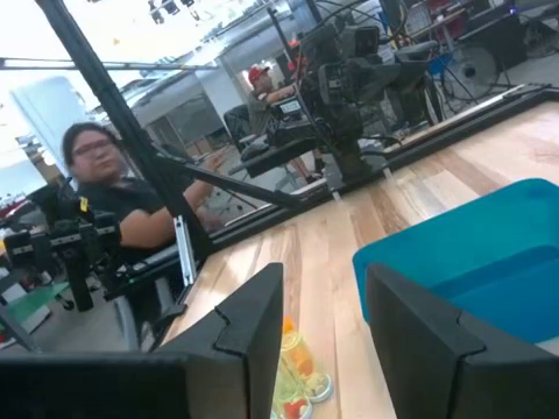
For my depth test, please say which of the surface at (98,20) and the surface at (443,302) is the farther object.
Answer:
the surface at (98,20)
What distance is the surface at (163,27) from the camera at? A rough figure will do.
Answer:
3754 millimeters
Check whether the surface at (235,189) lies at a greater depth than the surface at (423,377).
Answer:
yes
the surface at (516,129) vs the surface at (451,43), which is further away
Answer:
the surface at (451,43)
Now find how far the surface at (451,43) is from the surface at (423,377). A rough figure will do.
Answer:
4256 millimeters
